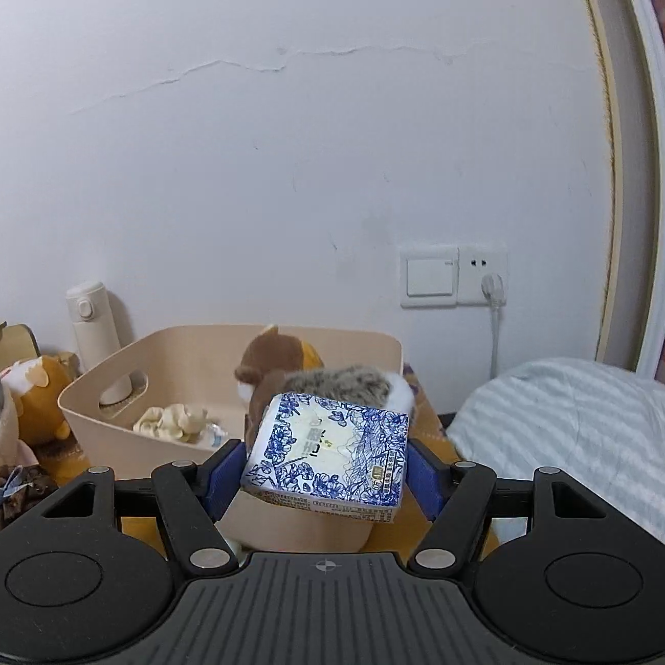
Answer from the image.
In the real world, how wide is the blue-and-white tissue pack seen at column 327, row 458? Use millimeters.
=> approximately 54 mm
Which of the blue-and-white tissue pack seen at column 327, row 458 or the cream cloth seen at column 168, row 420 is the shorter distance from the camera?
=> the blue-and-white tissue pack
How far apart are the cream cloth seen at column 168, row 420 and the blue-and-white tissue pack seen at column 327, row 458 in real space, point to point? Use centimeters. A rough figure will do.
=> approximately 32 cm
